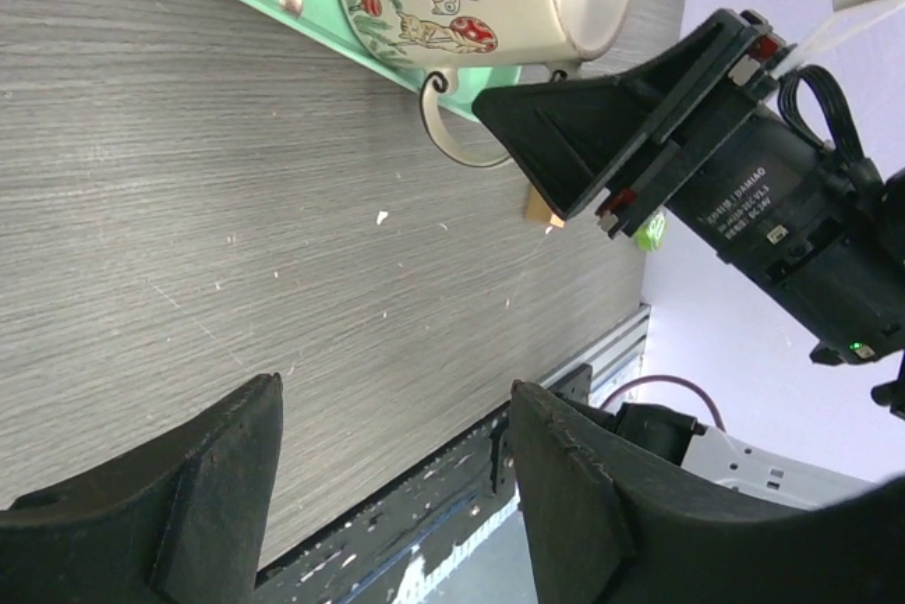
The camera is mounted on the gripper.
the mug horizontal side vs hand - Right.
